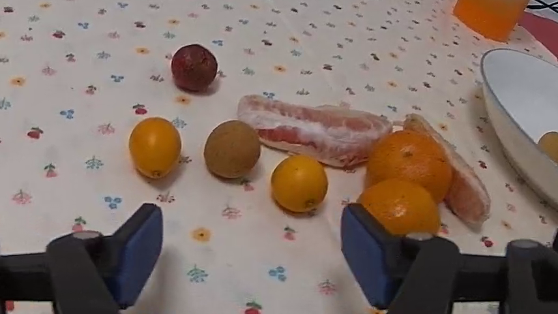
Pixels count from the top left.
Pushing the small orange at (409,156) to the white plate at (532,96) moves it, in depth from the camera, farther
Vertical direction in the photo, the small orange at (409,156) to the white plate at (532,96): up.
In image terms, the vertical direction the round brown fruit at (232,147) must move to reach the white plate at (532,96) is up.
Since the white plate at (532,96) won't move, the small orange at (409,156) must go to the right in the image to meet it.
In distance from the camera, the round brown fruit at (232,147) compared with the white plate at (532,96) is closer.
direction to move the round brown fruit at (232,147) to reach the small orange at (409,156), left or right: right
